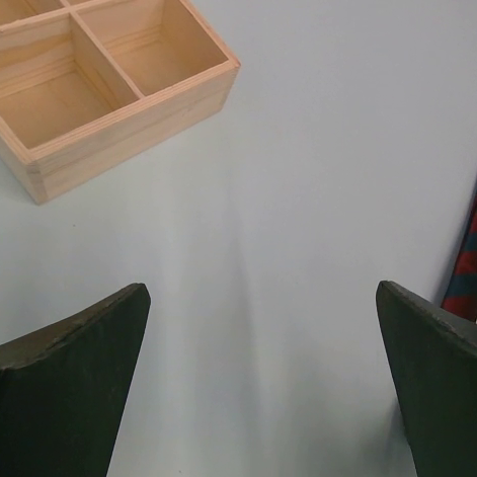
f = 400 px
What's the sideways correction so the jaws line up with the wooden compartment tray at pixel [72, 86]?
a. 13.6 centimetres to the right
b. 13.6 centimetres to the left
b
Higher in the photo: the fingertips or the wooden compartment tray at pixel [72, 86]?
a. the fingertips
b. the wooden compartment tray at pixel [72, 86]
b
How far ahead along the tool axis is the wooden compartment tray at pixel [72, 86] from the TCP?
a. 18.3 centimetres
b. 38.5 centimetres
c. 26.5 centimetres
a
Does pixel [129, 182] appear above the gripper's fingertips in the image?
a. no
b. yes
b
